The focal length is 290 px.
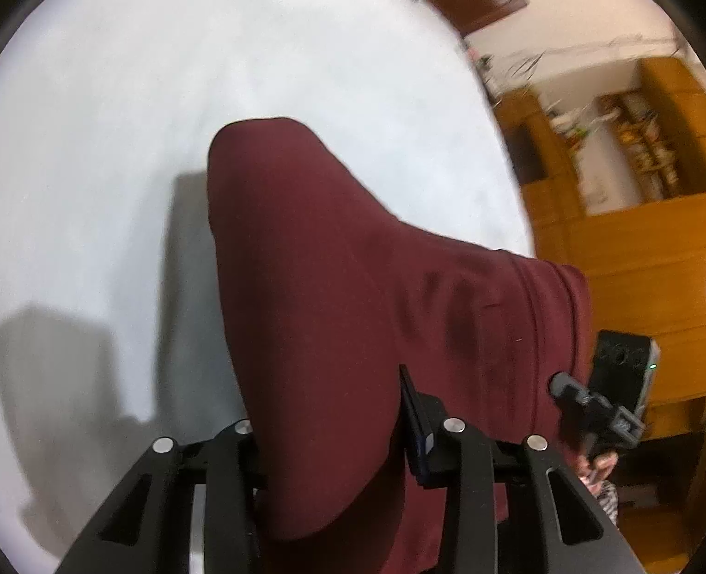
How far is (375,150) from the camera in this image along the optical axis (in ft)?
1.049

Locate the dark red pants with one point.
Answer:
(349, 285)

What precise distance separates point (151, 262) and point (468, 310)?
19.2 cm

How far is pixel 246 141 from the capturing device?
121 millimetres

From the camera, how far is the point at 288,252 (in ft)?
0.336

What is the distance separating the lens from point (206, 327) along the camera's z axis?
0.473 ft

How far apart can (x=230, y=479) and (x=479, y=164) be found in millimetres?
766

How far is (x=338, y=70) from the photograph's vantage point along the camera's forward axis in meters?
0.313

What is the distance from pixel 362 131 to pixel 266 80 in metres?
0.136

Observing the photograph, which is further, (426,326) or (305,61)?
(305,61)

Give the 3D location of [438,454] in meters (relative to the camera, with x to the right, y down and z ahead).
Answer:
(0.027, 0.052, 0.074)

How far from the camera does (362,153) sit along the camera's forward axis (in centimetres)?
29.6

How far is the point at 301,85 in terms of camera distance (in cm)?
25.1

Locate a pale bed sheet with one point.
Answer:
(118,146)

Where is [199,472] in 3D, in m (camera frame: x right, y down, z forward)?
(-0.046, 0.055, 0.062)

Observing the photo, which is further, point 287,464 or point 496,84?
point 496,84

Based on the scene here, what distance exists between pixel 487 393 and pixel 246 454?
0.149 metres

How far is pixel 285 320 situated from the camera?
0.304ft

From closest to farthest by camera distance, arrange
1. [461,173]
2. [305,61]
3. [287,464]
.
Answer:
[287,464] → [305,61] → [461,173]
